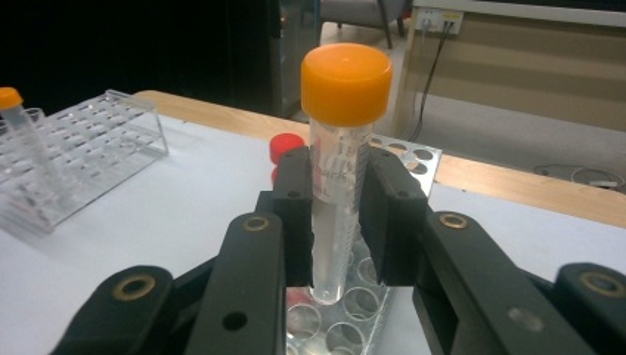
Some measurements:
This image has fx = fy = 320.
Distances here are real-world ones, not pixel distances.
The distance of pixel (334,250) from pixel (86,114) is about thirty-eight centimetres.
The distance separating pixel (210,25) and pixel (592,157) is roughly one hundred ninety-eight centimetres.
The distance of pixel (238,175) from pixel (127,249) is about fourteen centimetres.
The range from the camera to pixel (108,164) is thirty-five centimetres.
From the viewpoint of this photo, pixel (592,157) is one hundred sixty-six centimetres away.
